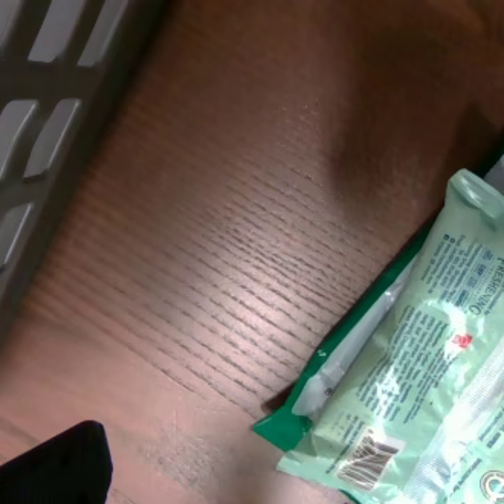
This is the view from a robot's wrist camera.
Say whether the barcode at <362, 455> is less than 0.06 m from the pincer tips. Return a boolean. False
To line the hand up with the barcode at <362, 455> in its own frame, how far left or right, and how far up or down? Right: 0.014 m, down: 0.065 m
